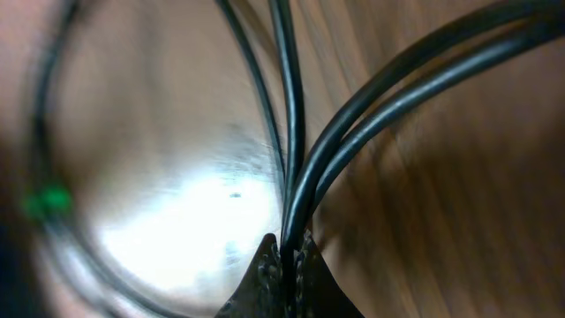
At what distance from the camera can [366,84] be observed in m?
0.09

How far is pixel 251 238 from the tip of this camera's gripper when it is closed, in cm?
2.9

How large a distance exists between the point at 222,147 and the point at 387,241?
7.3 centimetres

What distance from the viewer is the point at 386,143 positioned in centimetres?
9.7

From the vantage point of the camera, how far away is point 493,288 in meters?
0.10

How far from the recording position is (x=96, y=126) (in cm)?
13.7

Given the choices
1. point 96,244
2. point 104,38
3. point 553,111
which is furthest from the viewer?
point 96,244

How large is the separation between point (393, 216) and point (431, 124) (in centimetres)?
3.4

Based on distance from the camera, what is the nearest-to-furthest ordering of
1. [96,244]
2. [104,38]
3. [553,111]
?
[553,111], [104,38], [96,244]

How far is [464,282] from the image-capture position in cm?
9.8

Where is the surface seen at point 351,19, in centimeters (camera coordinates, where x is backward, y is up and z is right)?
(-9.6, 4.6, 2.4)

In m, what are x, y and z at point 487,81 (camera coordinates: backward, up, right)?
(-0.087, 0.023, 0.064)

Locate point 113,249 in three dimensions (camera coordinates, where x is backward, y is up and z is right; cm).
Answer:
(-14.7, -4.7, -8.6)

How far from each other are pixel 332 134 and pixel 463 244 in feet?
0.19

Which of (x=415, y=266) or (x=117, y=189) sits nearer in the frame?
(x=415, y=266)

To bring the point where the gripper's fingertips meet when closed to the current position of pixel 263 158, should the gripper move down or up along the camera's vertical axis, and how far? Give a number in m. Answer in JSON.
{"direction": "up", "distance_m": 0.035}

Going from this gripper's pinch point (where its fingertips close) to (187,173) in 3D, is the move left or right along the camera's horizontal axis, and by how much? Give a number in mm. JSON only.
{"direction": "left", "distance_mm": 40}

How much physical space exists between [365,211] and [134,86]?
0.363ft

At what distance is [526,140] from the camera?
0.09 meters

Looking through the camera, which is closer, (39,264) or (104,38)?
(104,38)

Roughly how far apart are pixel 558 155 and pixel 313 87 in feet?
0.25

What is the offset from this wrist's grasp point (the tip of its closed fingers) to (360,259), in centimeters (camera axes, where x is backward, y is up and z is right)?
(-1.2, -0.3, 3.0)

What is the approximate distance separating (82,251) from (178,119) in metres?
0.10

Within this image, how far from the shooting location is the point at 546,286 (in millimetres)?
91

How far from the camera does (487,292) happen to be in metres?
0.10

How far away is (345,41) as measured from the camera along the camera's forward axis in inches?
3.84
